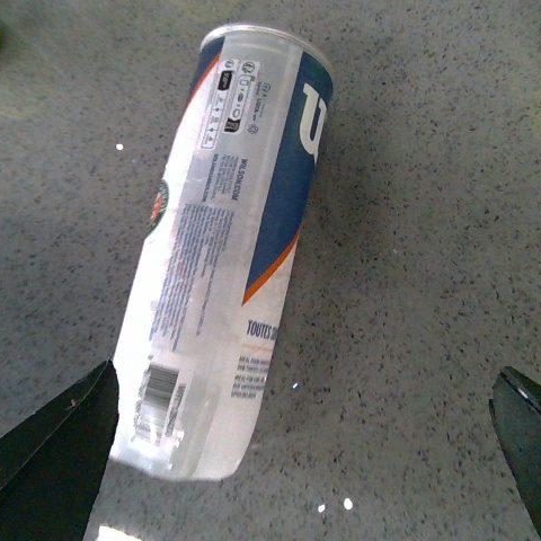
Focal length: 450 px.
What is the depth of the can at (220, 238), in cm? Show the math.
True size ~ 20.5 cm
Edges: (163, 478), (271, 28)
Apparent size = sqrt((271 - 163)**2 + (478 - 28)**2) = 463 px
Distance = focal length * true size / apparent size = 450 * 20.5 / 463 = 19.9 cm
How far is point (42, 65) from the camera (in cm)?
34.5
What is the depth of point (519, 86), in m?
0.249
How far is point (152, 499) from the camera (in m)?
0.249
